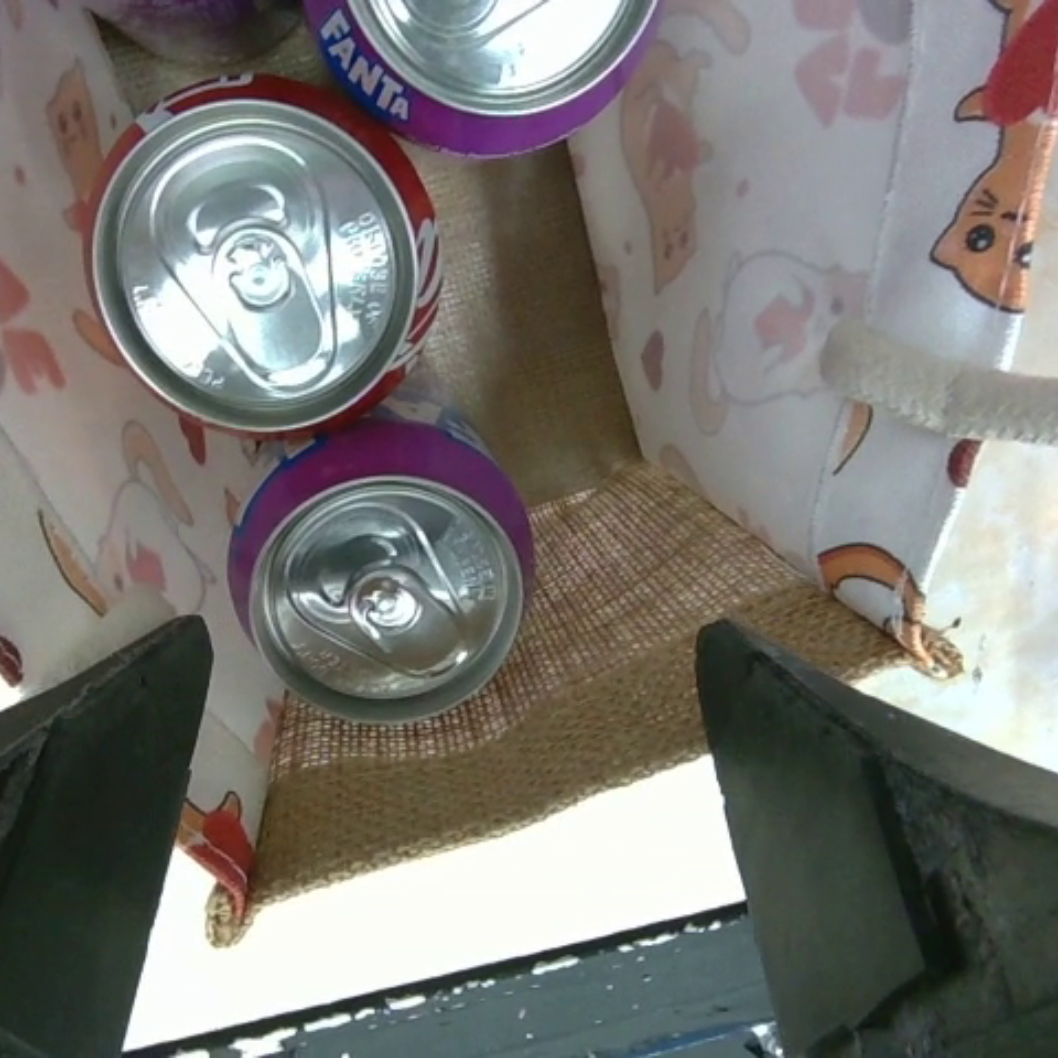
1. Let me know whether the red can @ (x=263, y=247) exceeds 10 cm in width.
no
2. Q: distance between the canvas bag @ (x=27, y=457) and the red can @ (x=263, y=247), in centimeters?
approx. 5.3 cm
3. How far is the canvas bag @ (x=27, y=457) from me, looking through this camera, in centimeters?
approx. 14.3 cm
